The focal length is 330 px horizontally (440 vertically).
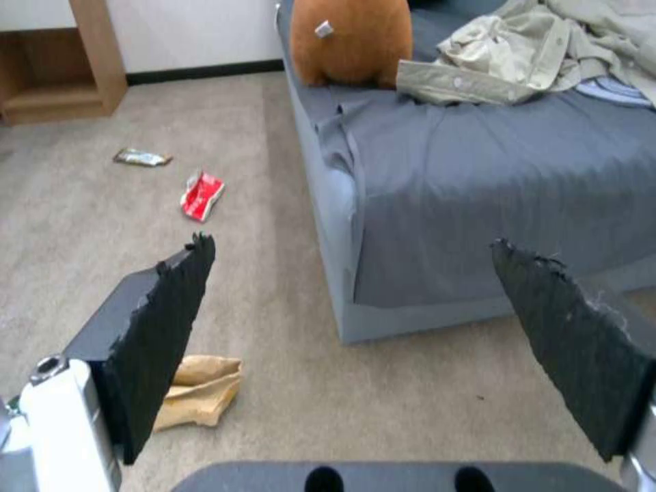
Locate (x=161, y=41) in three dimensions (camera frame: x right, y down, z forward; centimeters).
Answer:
(-85.2, -78.1, 167.8)

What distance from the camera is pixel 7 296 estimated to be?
2.601 ft

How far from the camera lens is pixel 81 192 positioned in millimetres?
1082

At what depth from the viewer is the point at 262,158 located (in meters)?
1.23

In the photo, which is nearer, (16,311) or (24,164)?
(16,311)

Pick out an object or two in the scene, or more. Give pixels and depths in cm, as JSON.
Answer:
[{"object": "brown paper", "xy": [199, 392], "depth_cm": 59.1}]

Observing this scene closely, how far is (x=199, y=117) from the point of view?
146.5cm

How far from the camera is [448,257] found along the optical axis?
543 mm

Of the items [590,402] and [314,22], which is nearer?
[590,402]

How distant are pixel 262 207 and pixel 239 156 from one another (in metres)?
0.29

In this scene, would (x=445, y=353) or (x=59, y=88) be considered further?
(x=59, y=88)

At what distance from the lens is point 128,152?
124.1 centimetres

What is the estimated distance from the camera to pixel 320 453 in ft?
1.85

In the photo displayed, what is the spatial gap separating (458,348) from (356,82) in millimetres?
487

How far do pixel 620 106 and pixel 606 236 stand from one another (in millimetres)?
238

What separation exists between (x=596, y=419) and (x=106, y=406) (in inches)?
4.42

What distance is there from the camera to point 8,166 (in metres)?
1.20

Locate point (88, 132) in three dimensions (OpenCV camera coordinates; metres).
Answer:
(-1.005, -0.357, 1.376)
